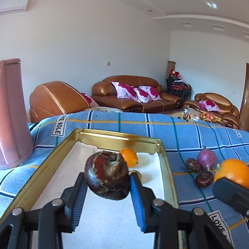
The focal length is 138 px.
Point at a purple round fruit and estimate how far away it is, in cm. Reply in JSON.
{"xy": [206, 156], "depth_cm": 24.8}
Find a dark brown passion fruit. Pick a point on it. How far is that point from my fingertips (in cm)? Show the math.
Where the fingertips would meet: at (107, 177), depth: about 13.1 cm
Dark brown passion fruit: at (106, 174), depth: about 10.1 cm
Ahead = object depth - fingertip depth = 10.1 - 13.1 = -3.0 cm
Right of the fingertips: about -0.1 cm
Down from the fingertips: about -1.0 cm
Distance = sqrt(ahead^2 + right^2 + down^2) = sqrt((-3.0)^2 + (-0.1)^2 + (-1.0)^2) = 3.2 cm
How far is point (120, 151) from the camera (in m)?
0.263
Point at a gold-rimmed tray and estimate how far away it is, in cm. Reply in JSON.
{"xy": [166, 168], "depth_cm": 21.1}
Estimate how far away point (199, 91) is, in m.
3.237
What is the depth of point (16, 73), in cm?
20.4
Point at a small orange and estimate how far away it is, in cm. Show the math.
Position in the image: (129, 156)
Opposite edges: (125, 148), (135, 166)
Size in pixels = sqrt((135 - 125)^2 + (166 - 148)^2) = 21 px
Physical size: about 4.0 cm
Distance from the camera = focal length * physical size / size in pixels = 138 * 4.0 / 21 = 26.3 cm
